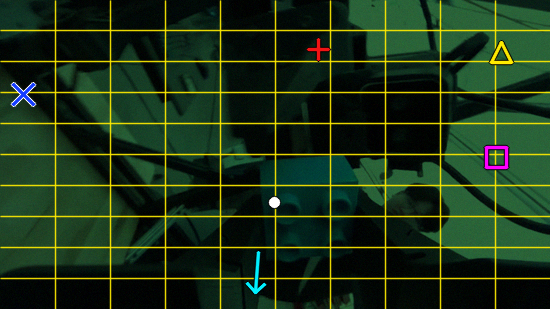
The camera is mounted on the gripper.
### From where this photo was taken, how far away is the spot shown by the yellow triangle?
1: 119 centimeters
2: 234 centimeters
2

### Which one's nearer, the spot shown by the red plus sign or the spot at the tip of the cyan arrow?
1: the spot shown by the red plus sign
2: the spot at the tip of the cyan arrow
2

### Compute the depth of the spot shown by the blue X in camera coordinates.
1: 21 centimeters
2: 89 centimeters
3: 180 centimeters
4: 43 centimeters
4

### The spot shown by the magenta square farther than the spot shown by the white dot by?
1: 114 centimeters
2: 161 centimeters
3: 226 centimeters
3

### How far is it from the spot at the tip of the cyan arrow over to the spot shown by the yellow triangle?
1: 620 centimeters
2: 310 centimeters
2

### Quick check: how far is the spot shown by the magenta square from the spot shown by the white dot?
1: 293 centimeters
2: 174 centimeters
1

